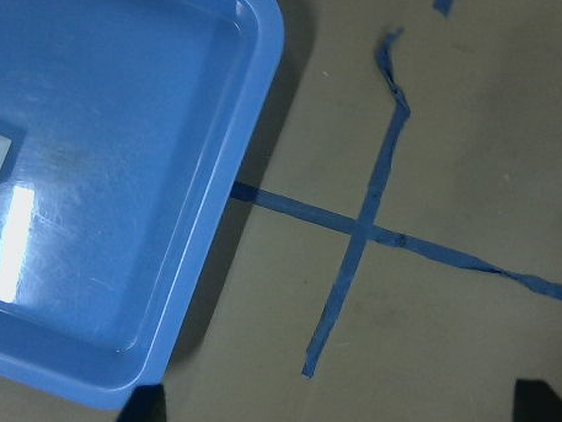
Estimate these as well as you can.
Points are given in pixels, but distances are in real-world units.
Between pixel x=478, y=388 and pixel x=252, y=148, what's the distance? approx. 21 centimeters
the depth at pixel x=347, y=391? approx. 37 centimeters
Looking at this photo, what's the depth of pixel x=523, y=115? approx. 33 centimeters
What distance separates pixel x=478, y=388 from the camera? approx. 37 centimeters
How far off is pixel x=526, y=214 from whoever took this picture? approx. 34 centimeters
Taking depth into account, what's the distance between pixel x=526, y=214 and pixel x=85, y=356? approx. 28 centimeters
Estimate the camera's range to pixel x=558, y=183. approx. 34 centimeters
